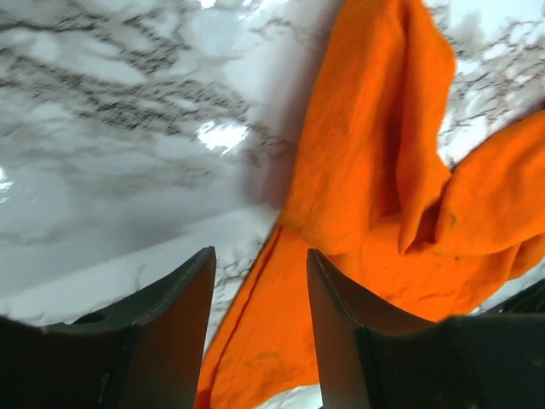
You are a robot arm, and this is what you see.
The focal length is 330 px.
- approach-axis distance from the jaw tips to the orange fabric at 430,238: 4.2 centimetres.
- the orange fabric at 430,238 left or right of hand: Right.
